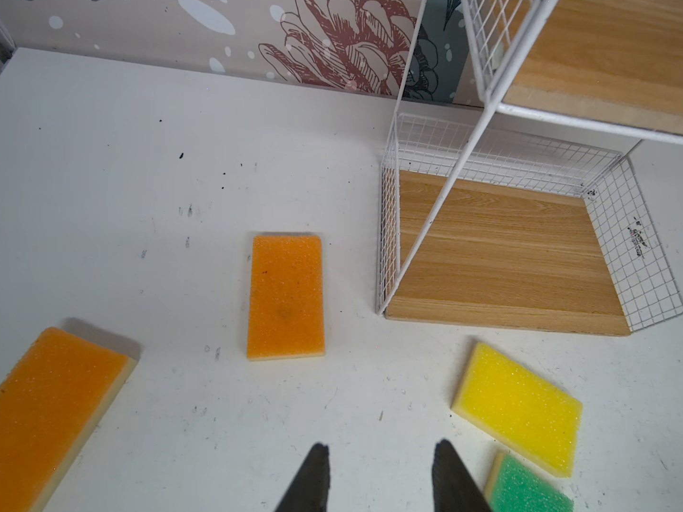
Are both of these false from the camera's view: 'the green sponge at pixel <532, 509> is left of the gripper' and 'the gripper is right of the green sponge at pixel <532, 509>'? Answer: yes
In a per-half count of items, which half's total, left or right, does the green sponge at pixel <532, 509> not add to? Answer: left
